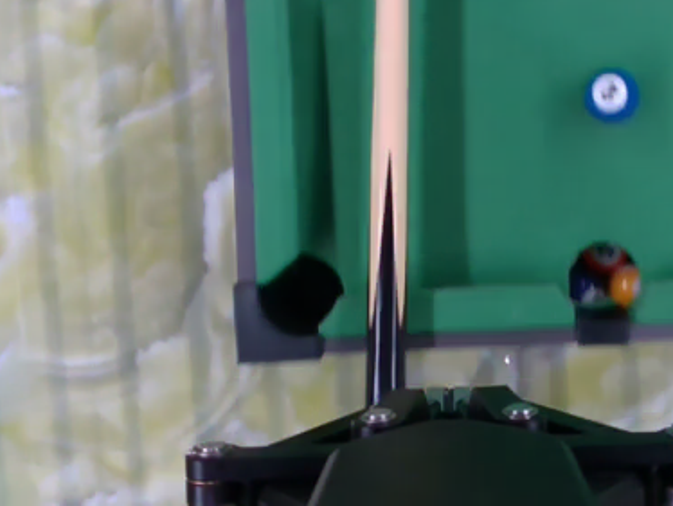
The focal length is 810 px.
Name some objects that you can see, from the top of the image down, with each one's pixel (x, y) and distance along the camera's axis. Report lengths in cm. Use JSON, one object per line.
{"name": "blue billiard ball", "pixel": [612, 96], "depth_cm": 35.8}
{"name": "dark red billiard ball", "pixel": [601, 258], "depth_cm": 40.7}
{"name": "orange billiard ball", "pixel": [625, 283], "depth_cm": 40.5}
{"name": "blue billiard ball", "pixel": [585, 289], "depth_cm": 40.8}

